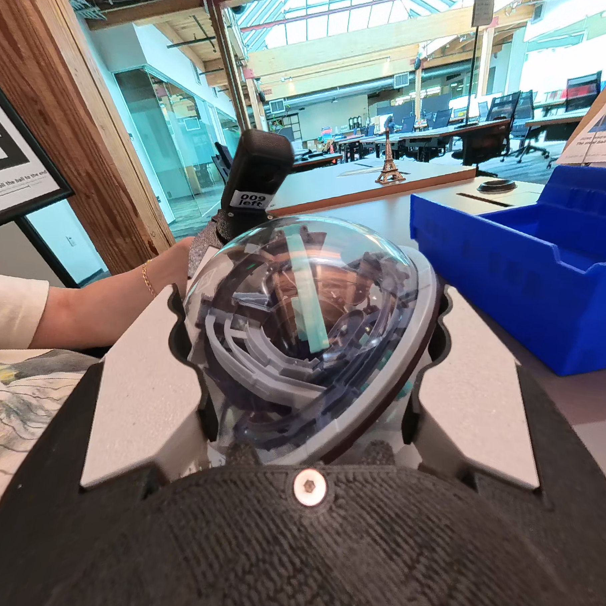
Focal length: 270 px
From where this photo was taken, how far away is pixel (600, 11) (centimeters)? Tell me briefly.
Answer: From the lens, pixel (600, 11) is about 411.9 cm away.
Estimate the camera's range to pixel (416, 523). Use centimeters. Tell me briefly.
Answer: From the lens, pixel (416, 523) is about 4.5 cm away.
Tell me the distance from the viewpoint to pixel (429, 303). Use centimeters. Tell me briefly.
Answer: Along the camera's viewing axis, pixel (429, 303) is 11.3 cm out.
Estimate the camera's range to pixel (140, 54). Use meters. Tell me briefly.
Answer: Looking through the camera, pixel (140, 54) is about 4.244 m away.
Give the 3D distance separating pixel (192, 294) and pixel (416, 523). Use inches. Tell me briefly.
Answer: A string stretched from pixel (192, 294) to pixel (416, 523) would measure 5.3 in.
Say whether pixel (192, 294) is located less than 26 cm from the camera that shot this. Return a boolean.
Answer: true
